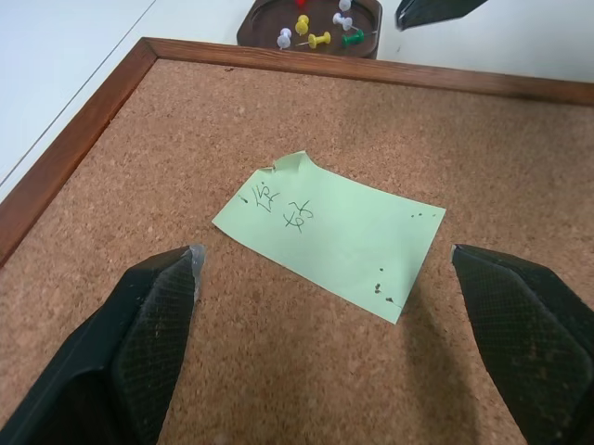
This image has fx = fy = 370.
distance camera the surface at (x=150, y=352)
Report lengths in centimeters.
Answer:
Approximately 6.9 cm.
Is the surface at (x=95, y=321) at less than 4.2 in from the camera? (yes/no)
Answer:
yes
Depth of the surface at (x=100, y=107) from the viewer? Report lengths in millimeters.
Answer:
Close to 183 mm.
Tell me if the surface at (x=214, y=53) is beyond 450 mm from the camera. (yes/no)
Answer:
no
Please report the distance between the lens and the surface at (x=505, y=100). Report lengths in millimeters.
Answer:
Estimated at 184 mm.
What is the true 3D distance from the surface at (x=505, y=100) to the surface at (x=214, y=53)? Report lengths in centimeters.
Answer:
~15.9 cm
